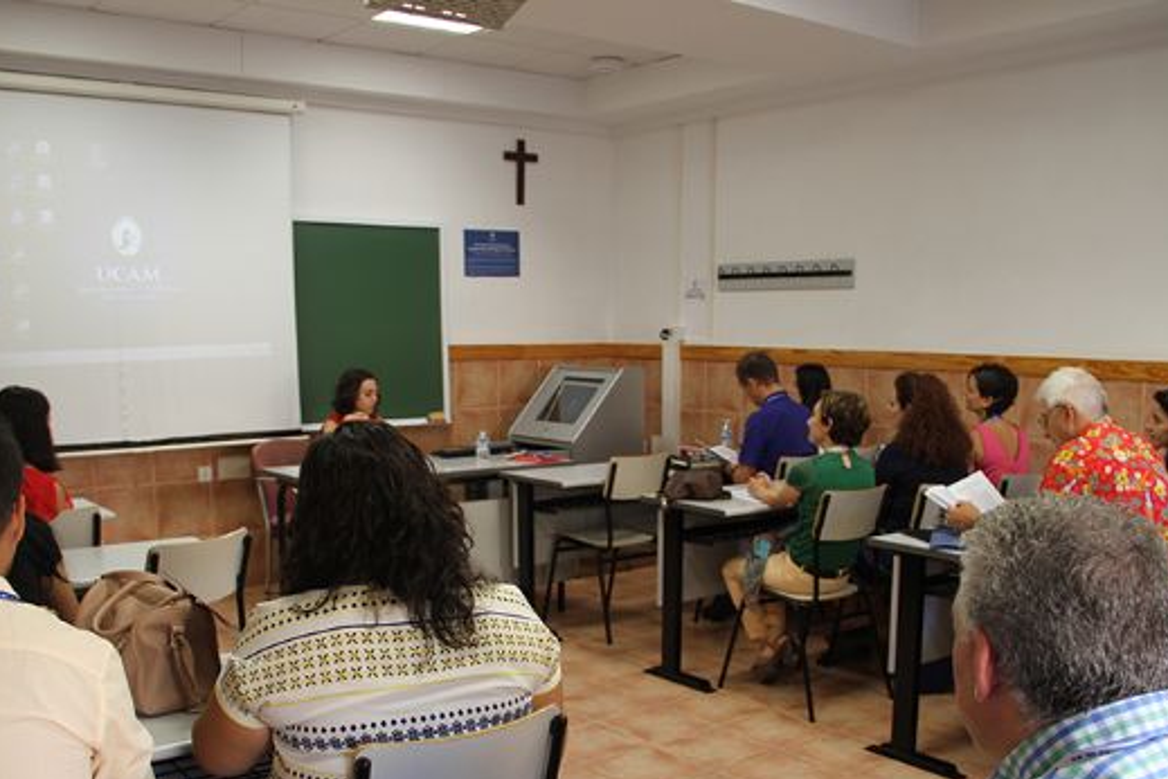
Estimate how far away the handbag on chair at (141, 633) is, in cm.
231.1
